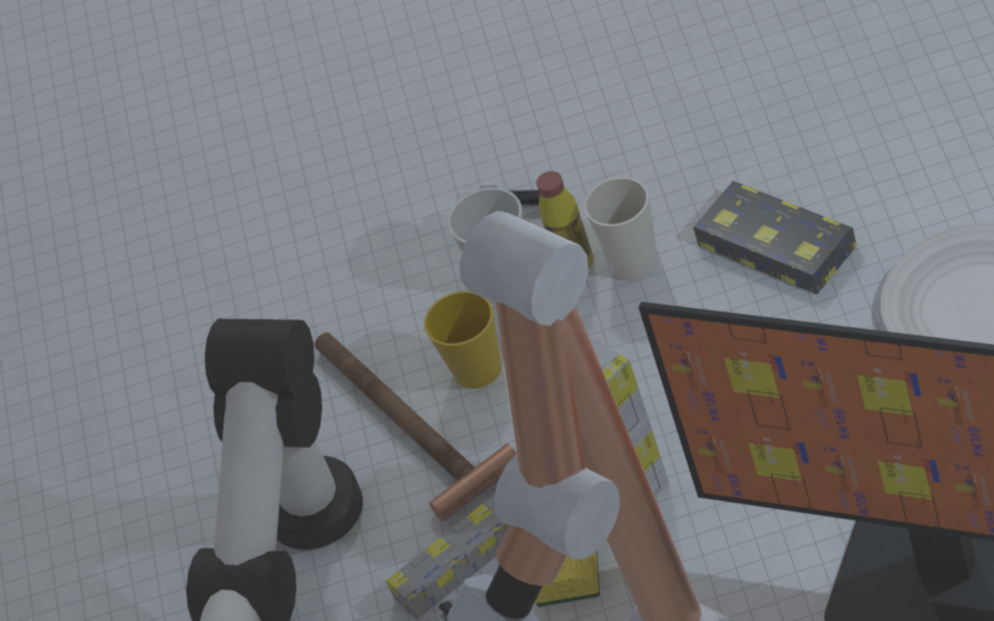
> What's the range from the camera to point column 971, row 258? Roughly is fine.
The z-distance from the camera to point column 971, row 258 is 3.5 m.
> Which sits closer to the camera, the bottle near column 561, row 212 or point column 867, row 458, in this frame?
Comparing the bottle near column 561, row 212 and point column 867, row 458, the smaller distance from the camera belongs to point column 867, row 458.
> Estimate the distance from the camera to the cup near column 465, row 338. Roughly is fine.
The photo places the cup near column 465, row 338 at a depth of 3.6 m.
